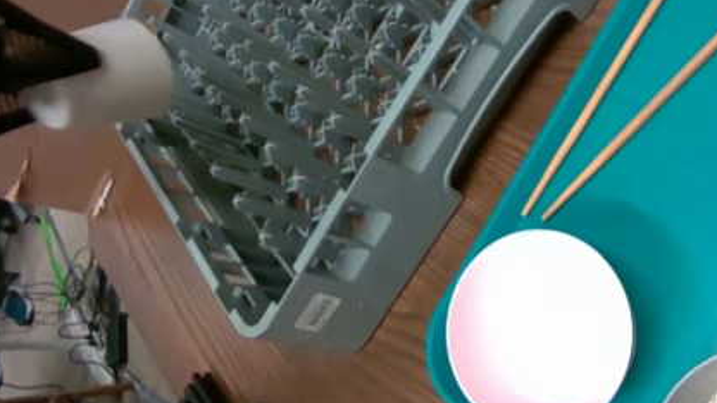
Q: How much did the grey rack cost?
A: The photo can't show what the rack cost, so I can't tell.
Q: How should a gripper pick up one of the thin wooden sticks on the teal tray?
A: Pinch it gently near its middle so that it stays balanced and doesn't snap.
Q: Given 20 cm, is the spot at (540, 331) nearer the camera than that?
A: no
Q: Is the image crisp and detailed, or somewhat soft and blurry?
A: It is somewhat soft and blurry, with fine details hard to make out.
